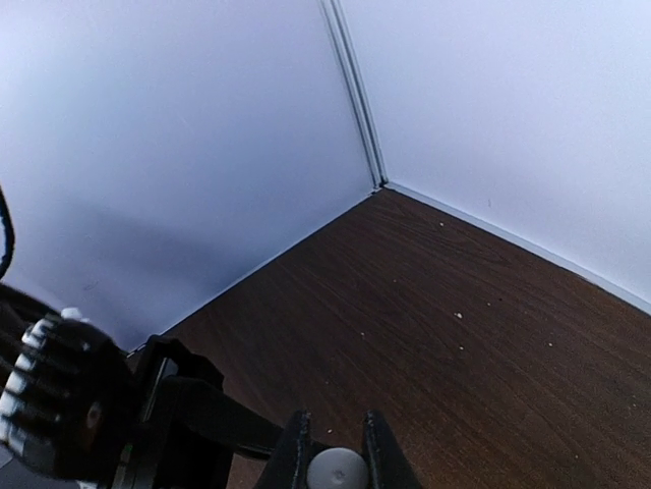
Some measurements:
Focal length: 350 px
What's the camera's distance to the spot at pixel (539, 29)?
32.5 cm.

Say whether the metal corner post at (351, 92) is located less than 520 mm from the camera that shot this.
No.

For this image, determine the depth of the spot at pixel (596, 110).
32.1 cm.

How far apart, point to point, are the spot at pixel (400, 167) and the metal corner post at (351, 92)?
20.0 cm.

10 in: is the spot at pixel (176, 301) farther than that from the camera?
Yes.

